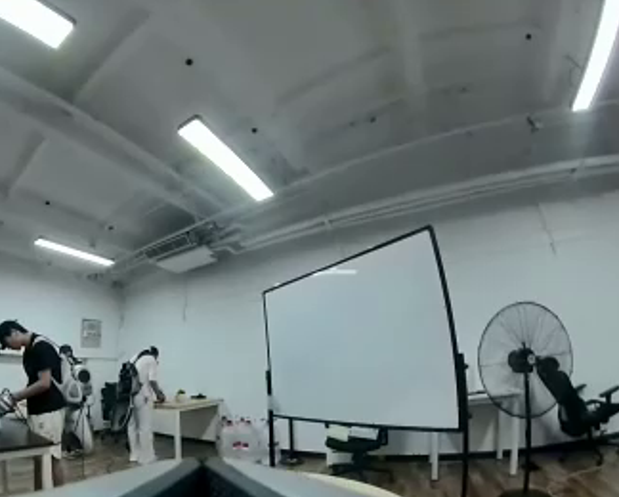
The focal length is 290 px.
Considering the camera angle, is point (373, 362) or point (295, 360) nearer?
point (373, 362)

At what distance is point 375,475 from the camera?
2.437 metres

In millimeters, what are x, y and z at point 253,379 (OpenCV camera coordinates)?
(-692, 1760, 3600)

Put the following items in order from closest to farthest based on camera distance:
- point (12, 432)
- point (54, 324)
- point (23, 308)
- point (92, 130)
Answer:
point (12, 432) → point (92, 130) → point (23, 308) → point (54, 324)

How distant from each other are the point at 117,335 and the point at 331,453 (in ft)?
15.065

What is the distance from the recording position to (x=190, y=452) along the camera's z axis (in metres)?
3.008

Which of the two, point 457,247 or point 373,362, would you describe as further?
point 457,247

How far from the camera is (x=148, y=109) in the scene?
250.7cm

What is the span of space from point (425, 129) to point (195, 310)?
4.116 m

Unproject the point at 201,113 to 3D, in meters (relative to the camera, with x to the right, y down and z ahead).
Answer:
(-1.001, -1.424, 2.794)

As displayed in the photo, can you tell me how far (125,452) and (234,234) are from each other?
348.5 cm

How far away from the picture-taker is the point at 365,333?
4.927 feet

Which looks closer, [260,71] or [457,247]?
[260,71]

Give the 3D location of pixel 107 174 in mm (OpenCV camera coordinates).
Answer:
(-2280, -1011, 2905)

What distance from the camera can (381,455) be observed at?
9.308 ft

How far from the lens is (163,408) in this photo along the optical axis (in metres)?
2.824

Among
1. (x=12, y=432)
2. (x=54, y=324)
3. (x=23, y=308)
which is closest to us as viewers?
(x=12, y=432)

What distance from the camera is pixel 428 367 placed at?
125.7 cm

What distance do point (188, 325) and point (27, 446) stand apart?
3.505 metres

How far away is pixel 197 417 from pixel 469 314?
12.747 ft

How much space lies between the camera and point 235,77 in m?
2.583

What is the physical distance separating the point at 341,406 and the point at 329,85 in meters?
2.869

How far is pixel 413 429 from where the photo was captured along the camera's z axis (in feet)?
3.976
